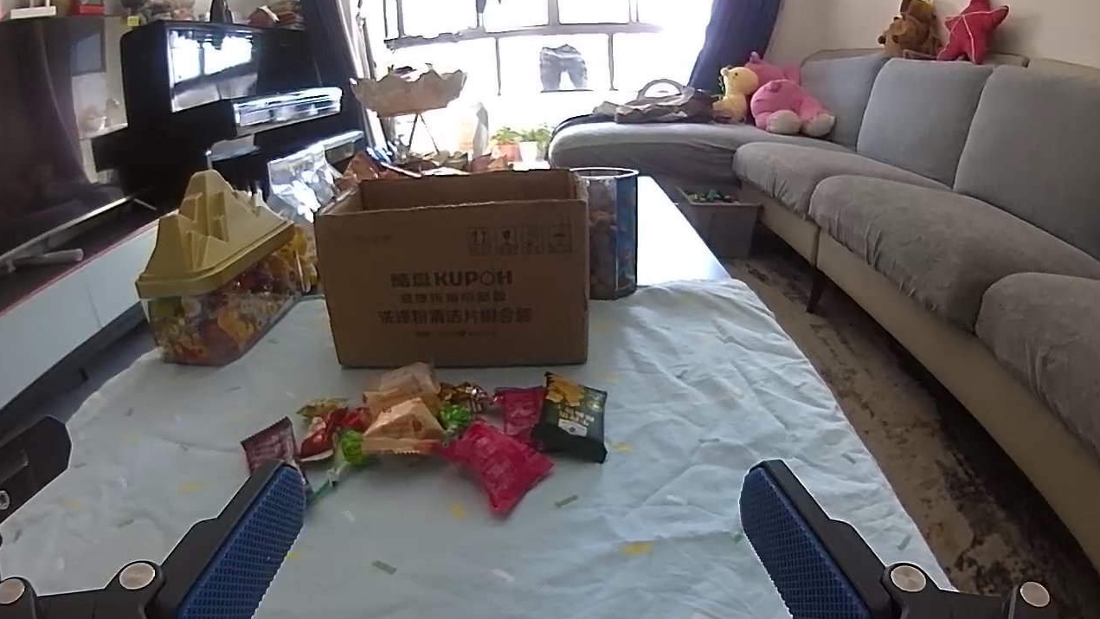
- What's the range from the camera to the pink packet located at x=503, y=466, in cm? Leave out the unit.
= 32.0
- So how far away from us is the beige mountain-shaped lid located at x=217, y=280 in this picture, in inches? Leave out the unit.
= 18.4
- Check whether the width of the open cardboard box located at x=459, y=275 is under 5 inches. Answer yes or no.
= No
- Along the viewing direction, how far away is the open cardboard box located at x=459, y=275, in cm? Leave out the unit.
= 43.5
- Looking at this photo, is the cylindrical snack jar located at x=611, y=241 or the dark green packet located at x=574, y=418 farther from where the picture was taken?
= cylindrical snack jar
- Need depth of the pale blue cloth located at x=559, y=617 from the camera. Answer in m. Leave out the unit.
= 0.236
